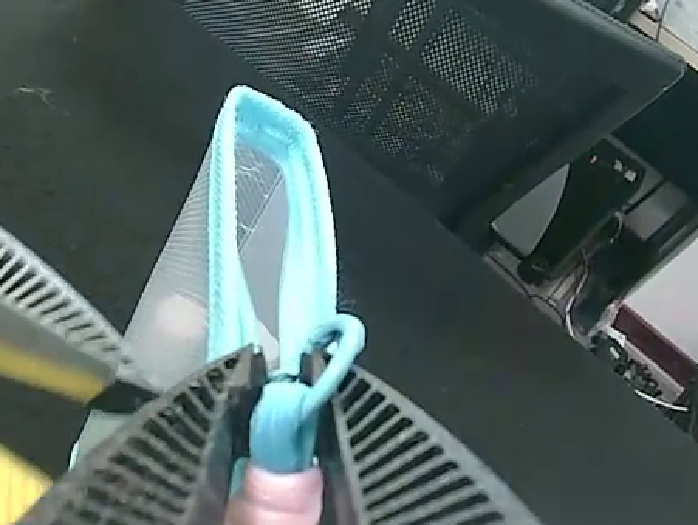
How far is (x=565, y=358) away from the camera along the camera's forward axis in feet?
1.627

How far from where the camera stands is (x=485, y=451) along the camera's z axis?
0.416m

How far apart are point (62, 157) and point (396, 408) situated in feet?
1.279

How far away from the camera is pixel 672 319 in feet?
5.563

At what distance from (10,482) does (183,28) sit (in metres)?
0.528

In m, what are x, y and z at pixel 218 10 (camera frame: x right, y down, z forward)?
(-0.119, -0.232, 0.636)

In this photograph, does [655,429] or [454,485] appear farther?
[655,429]

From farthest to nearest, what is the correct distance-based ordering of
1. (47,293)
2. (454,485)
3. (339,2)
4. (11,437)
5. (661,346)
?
(661,346) > (339,2) > (11,437) > (47,293) > (454,485)

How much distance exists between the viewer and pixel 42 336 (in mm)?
165

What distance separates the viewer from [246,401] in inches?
4.70

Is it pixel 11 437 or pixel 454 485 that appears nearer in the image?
pixel 454 485

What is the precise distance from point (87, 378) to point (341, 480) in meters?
0.097

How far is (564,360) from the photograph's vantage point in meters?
0.494

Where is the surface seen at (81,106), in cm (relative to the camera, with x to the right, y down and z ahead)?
(-18.4, -10.8, 47.6)

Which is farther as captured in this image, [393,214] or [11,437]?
[393,214]

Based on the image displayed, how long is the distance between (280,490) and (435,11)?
480 mm

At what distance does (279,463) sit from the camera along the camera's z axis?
120mm

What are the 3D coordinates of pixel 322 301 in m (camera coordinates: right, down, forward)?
(-0.005, 0.008, 0.142)

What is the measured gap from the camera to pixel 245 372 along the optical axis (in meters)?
0.122

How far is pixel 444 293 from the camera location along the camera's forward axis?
49.1cm

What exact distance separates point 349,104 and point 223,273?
50.0 cm

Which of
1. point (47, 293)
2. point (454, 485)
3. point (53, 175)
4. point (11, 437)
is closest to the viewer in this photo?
point (454, 485)

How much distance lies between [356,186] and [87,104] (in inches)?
7.91
